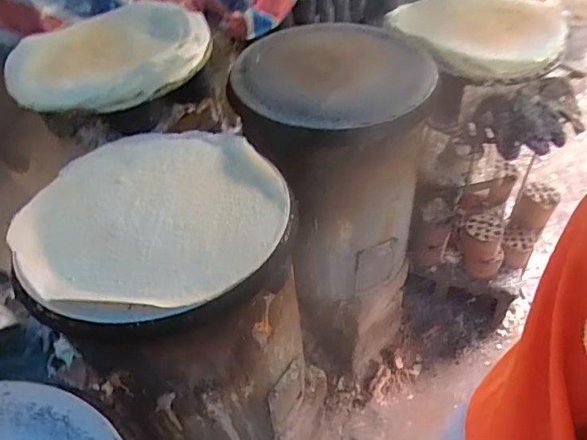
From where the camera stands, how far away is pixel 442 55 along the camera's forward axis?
3.182ft

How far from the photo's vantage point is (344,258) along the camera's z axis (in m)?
1.061

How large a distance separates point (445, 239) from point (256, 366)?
74.4 cm

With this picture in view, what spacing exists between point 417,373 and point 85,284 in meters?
1.030

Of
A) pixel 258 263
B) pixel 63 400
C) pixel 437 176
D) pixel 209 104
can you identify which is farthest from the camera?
pixel 437 176

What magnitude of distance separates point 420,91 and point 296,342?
0.482 meters

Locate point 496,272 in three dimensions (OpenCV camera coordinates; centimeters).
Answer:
(54.6, 14.1, 131.0)

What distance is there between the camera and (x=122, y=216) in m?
0.696

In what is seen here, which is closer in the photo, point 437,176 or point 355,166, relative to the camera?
point 355,166

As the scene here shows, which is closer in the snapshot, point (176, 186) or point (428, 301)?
point (176, 186)

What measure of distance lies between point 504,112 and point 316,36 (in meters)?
0.424

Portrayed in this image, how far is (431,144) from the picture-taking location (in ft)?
4.412

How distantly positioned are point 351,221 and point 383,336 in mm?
514

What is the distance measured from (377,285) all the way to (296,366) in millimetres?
368

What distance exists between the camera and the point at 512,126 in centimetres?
104.0

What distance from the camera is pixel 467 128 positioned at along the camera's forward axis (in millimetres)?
1227

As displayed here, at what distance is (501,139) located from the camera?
1.028 metres

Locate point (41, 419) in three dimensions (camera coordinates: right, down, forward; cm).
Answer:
(-25.4, 20.3, 50.8)

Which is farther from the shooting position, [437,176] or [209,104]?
[437,176]

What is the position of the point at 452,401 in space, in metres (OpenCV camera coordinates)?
(0.427, 0.488, 1.301)

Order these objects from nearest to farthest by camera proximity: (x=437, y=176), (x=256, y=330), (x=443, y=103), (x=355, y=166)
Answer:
(x=256, y=330), (x=355, y=166), (x=443, y=103), (x=437, y=176)

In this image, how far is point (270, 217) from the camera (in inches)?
26.94

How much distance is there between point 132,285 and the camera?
616 millimetres
